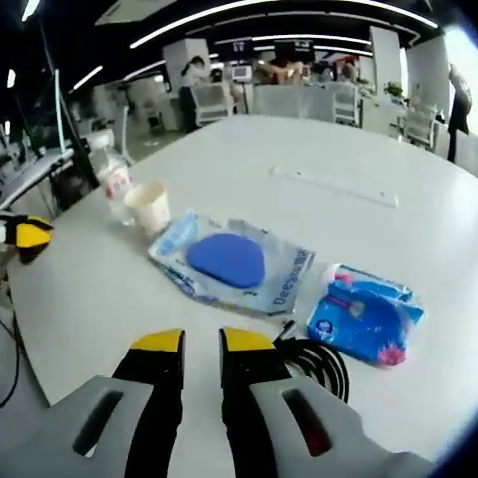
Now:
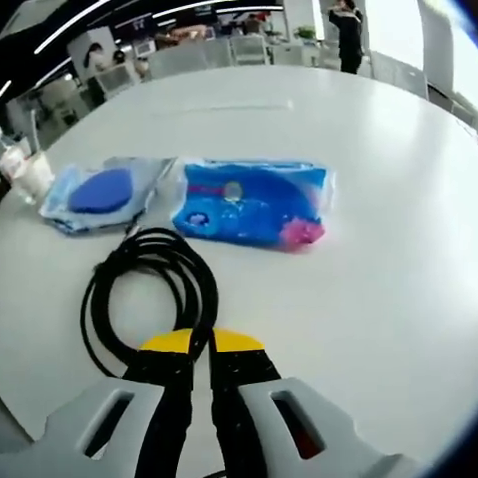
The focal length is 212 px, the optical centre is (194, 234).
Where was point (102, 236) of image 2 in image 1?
[228, 311]
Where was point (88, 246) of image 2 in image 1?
[210, 314]
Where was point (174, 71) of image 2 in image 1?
[277, 111]
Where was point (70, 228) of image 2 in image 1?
[191, 288]
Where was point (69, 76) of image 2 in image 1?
[160, 78]
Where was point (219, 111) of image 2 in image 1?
[338, 192]
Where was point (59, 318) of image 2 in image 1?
hidden
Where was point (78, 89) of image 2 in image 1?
[167, 94]
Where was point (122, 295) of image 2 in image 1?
hidden
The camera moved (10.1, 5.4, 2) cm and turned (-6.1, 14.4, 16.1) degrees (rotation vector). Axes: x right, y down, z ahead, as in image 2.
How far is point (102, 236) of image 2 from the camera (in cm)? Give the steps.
Same point in image 1: (228, 311)
Lens distortion: too large to triangulate
Depth by eye ≈ 21.3 cm
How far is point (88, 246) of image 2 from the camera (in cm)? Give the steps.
Same point in image 1: (210, 314)
Lens distortion: too large to triangulate
Depth by eye ≈ 20.9 cm
